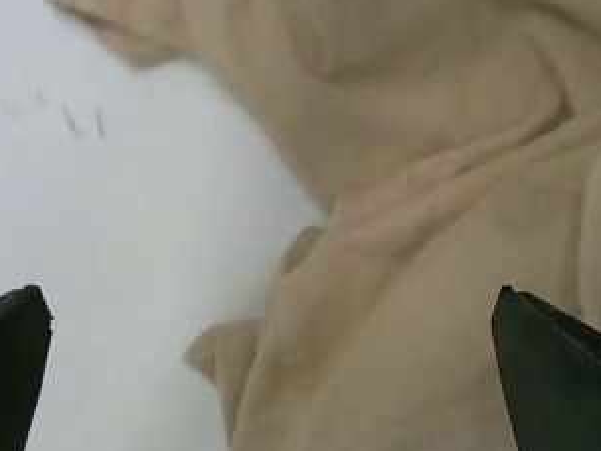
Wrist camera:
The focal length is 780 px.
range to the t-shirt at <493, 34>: 304mm
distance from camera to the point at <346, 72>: 314mm
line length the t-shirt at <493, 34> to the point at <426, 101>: 37mm
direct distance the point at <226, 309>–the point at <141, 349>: 53mm
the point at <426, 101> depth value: 314mm
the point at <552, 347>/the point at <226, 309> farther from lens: the point at <226, 309>
